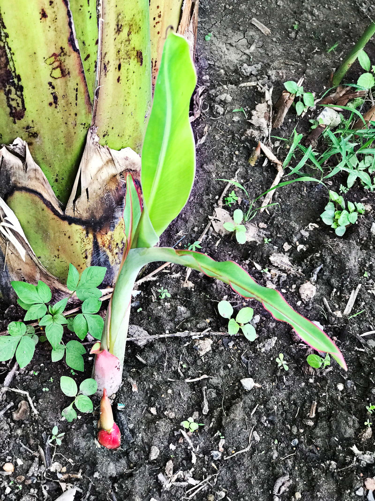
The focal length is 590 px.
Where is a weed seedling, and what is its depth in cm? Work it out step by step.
Pixel: (78, 396)
Opposite edges: (70, 422), (84, 379)
Size in pixels = √((84 - 70)² + (422 - 379)²) = 45 px
True size ≈ 4.8 cm
Distance from the camera = focal length · true size / size in pixels = 590 · 4.8 / 45 = 62.9 cm
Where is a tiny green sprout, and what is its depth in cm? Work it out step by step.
Pixel: (340, 213)
Opposite edges: (320, 217), (364, 208)
Size in pixels = √((364 - 320)² + (217 - 208)²) = 45 px
True size ≈ 6.4 cm
Distance from the camera = focal length · true size / size in pixels = 590 · 6.4 / 45 = 83.9 cm
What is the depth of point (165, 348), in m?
0.73
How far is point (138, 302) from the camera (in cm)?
76.8
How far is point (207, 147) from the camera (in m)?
0.91
